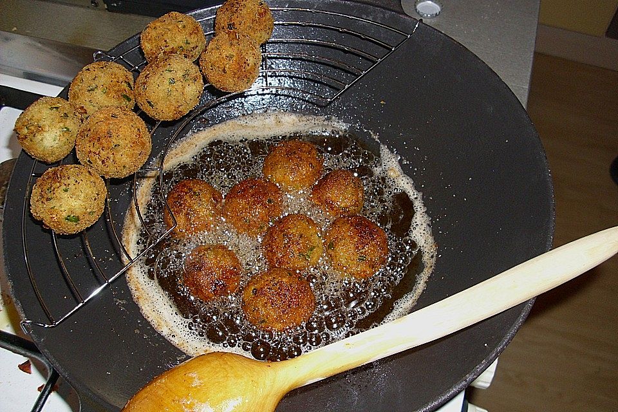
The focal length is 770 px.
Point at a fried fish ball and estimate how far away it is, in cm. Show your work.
Pixel: (68, 198)
Endpoints: (30, 208), (106, 188)
Span in pixels = √((106 - 30)² + (208 - 188)²) = 79 px
True span ≈ 4.2 cm
Depth = focal length × true span / span in pixels = 770 × 4.2 / 79 = 40.9 cm
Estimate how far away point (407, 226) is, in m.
0.495
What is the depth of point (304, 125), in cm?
53.1
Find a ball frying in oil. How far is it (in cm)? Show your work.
Pixel: (278, 300)
Endpoints: (242, 301), (315, 299)
Span in pixels = √((315 - 242)² + (301 - 299)²) = 73 px
True span ≈ 4.2 cm
Depth = focal length × true span / span in pixels = 770 × 4.2 / 73 = 44.3 cm
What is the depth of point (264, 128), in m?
0.531
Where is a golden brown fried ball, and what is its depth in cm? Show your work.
Pixel: (113, 142)
Endpoints: (75, 141), (151, 143)
Span in pixels = √((151 - 75)² + (143 - 141)²) = 76 px
True span ≈ 4.2 cm
Depth = focal length × true span / span in pixels = 770 × 4.2 / 76 = 42.6 cm
